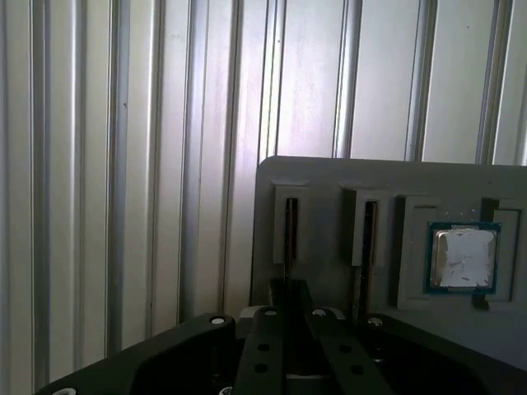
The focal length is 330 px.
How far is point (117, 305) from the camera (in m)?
0.179
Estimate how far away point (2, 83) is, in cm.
16.5
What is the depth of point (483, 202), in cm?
16.5
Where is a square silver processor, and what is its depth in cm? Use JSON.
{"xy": [464, 250], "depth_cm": 15.7}
